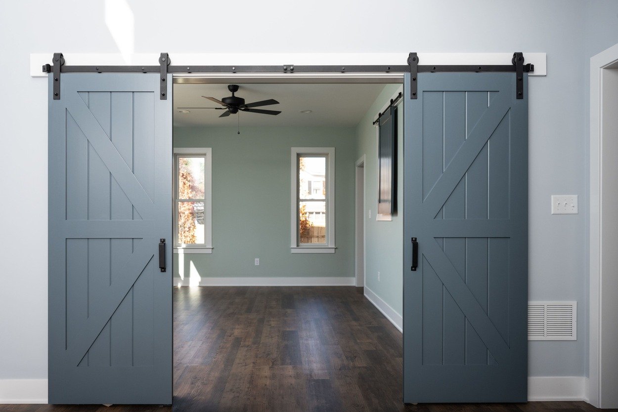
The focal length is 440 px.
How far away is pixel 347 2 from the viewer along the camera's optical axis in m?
2.71

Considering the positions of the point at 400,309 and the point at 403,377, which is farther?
the point at 400,309

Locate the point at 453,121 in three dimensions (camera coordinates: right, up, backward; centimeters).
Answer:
(88, 51, -269)

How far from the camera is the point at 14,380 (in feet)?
8.84

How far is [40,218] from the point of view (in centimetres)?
270

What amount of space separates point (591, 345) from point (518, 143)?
1318 mm

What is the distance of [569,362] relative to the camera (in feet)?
9.07

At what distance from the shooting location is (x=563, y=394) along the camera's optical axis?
108 inches

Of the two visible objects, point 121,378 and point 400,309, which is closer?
point 121,378

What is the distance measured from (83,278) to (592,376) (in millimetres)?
3140

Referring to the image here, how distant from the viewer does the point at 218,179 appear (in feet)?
24.4

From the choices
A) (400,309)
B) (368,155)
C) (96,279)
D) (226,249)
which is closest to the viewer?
(96,279)

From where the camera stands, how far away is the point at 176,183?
7516 mm

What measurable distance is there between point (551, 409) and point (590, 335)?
1.70 feet

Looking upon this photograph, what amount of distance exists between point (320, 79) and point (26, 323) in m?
2.34

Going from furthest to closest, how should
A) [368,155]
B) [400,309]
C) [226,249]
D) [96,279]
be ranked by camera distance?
1. [226,249]
2. [368,155]
3. [400,309]
4. [96,279]

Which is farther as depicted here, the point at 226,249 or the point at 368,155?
the point at 226,249

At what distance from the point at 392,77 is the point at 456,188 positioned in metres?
0.79

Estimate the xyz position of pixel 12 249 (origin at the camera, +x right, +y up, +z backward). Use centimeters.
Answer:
(-182, -27, -271)

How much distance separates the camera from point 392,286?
192 inches

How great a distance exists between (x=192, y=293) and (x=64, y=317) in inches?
163

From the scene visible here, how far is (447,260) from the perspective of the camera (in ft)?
8.80

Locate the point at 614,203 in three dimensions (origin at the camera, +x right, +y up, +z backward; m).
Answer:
(1.81, 0.01, -2.62)
